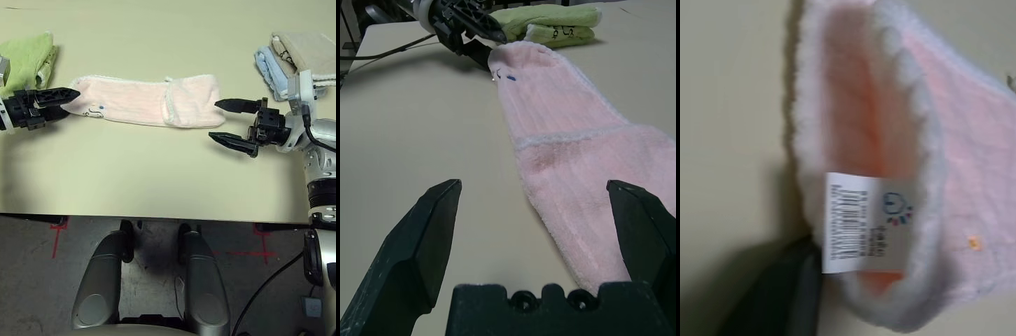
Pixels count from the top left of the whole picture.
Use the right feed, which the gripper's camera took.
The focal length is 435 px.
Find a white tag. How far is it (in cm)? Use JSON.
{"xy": [867, 223], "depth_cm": 12.3}
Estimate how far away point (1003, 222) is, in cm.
22.8
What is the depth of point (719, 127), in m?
0.111
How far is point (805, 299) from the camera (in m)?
0.101
